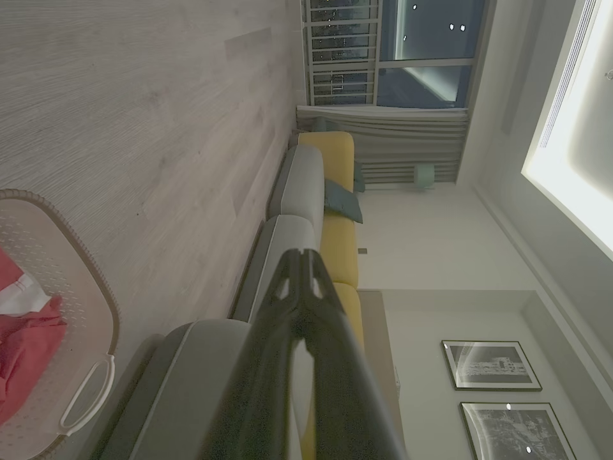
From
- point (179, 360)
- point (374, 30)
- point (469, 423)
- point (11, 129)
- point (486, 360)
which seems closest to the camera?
point (11, 129)

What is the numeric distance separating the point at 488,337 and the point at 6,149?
3.385m

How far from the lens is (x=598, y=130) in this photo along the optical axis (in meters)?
2.738

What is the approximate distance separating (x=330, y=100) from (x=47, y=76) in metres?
3.988

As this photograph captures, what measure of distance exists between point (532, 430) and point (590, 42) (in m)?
3.452

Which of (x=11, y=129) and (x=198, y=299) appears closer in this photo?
(x=11, y=129)

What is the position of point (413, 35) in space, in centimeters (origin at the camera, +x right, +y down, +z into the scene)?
(134.4, -246.0, 378.4)

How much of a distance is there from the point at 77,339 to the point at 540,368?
331.4 centimetres

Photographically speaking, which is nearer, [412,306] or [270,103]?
[270,103]

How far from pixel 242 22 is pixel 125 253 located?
1.540 metres

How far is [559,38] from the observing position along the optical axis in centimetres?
297.6

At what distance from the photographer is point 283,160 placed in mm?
2884

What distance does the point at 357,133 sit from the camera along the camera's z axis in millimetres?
4089

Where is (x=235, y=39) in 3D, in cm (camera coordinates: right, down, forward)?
(-36.5, -97.6, 155.0)

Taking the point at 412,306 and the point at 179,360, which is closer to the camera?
the point at 179,360

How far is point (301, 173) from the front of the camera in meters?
2.554

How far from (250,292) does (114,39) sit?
113.0cm

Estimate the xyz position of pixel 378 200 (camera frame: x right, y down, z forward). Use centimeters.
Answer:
(95.0, -39.2, 413.8)

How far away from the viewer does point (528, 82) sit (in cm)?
347.0

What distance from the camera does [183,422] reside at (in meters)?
0.631

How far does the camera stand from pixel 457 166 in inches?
170.08

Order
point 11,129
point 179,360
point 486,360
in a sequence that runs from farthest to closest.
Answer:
point 486,360
point 179,360
point 11,129

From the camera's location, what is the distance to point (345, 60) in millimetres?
3851
